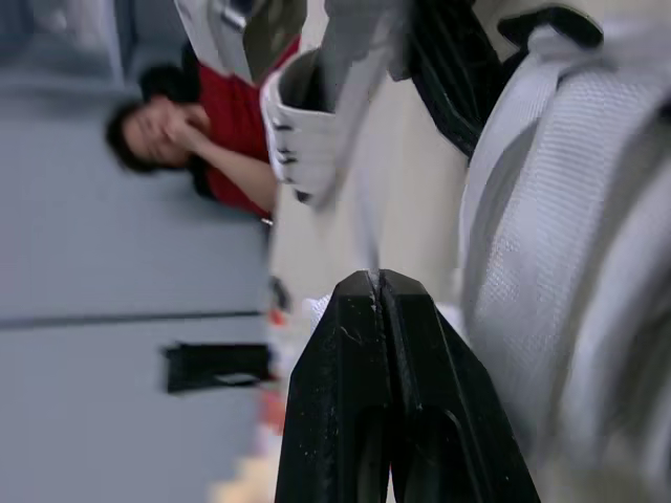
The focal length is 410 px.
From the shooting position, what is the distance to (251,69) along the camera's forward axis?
0.566 feet

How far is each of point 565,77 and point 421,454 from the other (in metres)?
0.086

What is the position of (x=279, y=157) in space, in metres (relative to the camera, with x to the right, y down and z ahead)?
(-0.059, -0.096, 0.418)

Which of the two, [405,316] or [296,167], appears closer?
[405,316]

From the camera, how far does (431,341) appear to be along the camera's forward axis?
67 mm

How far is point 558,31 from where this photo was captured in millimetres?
106

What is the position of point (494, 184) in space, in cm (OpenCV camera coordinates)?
(3.9, -1.7, 10.2)

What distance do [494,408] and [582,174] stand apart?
4.9 cm

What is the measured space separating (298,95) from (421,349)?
15.31 inches

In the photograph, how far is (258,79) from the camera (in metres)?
0.178

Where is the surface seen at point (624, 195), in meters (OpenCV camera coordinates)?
(0.052, -0.010, 0.074)

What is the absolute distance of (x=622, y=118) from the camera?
0.077 m

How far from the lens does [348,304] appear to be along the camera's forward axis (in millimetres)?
73

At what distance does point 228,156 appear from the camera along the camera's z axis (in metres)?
0.950

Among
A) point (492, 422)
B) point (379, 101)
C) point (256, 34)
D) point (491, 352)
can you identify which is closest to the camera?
point (492, 422)

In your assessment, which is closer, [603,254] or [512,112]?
[603,254]

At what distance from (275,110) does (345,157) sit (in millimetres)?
84

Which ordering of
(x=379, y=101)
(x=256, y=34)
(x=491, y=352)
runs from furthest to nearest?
(x=379, y=101) > (x=256, y=34) > (x=491, y=352)

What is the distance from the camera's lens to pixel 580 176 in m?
0.080

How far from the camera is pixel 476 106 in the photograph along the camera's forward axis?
155 mm

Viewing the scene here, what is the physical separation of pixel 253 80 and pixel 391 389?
153 mm

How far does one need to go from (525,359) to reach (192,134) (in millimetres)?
997
